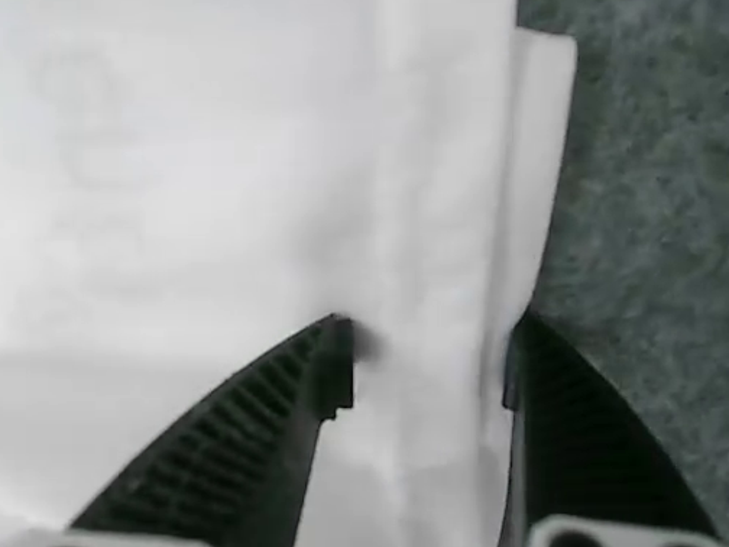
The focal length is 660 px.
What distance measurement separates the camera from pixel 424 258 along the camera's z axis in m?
0.111

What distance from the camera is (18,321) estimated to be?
130 mm

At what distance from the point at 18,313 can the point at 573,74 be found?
10.9 cm

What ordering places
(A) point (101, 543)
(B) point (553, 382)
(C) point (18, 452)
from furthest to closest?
(C) point (18, 452) → (B) point (553, 382) → (A) point (101, 543)

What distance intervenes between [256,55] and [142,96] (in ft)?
0.068

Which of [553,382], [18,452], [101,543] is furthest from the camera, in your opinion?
[18,452]

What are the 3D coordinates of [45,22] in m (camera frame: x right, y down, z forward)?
(-0.050, -0.039, 0.103)

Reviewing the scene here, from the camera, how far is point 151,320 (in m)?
0.125

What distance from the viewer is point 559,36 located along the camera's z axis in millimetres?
95

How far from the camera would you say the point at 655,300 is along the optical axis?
0.111 meters

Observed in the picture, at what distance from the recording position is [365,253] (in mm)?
113

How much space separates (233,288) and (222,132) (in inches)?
1.13

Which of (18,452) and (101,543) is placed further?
(18,452)

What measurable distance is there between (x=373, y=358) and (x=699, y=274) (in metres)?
0.058

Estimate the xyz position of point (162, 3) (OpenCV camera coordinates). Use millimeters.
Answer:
(-31, -41, 100)

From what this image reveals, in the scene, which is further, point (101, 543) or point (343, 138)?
point (343, 138)

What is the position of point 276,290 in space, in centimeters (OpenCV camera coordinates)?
(-1.6, 0.3, 11.9)

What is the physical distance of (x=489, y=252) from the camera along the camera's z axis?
0.109 metres

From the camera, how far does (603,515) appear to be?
0.080m

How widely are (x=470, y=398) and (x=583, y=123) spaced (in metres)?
0.053

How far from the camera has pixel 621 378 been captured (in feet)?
0.388

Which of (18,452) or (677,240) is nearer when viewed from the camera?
(677,240)

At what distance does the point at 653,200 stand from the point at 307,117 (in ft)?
0.187
